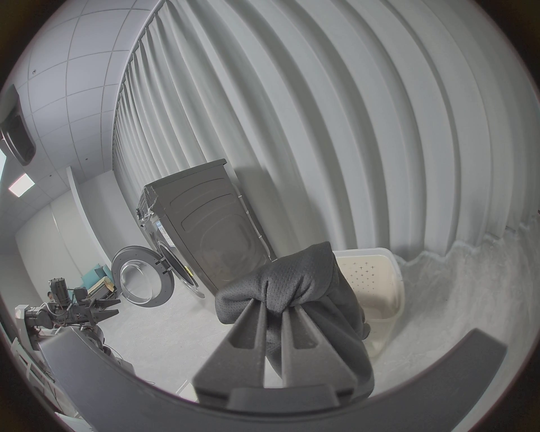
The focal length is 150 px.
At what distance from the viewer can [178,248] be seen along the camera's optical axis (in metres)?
0.473

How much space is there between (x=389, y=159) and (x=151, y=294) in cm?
158.8

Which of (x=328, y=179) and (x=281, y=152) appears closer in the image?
(x=328, y=179)

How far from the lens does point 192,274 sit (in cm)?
53.2

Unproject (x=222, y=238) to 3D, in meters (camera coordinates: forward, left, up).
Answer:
(0.633, 0.215, -0.101)

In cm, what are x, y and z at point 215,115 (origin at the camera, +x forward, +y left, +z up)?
(72.8, 32.2, 59.4)

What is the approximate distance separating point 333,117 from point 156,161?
5.341 ft

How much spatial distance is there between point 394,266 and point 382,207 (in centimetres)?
37.0

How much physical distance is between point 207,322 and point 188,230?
0.766 meters

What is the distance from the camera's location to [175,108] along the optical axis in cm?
86.0

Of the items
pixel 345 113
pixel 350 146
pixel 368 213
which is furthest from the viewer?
pixel 368 213

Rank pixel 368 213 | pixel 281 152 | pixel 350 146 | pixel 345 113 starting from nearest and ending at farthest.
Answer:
1. pixel 345 113
2. pixel 350 146
3. pixel 368 213
4. pixel 281 152

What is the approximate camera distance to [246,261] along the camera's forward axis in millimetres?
720

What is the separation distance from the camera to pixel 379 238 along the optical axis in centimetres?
63.5

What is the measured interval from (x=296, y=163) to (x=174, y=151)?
1.041 meters

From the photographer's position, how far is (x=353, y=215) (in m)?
0.717

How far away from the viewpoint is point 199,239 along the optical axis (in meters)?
0.545

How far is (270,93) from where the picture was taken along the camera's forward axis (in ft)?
1.996

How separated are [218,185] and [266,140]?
331 millimetres

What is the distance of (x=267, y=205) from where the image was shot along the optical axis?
91.7cm

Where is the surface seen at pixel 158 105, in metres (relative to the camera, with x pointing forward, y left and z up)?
(0.902, 1.006, 0.993)

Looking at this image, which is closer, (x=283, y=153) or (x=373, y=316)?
(x=373, y=316)

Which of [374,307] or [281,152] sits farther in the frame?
[281,152]
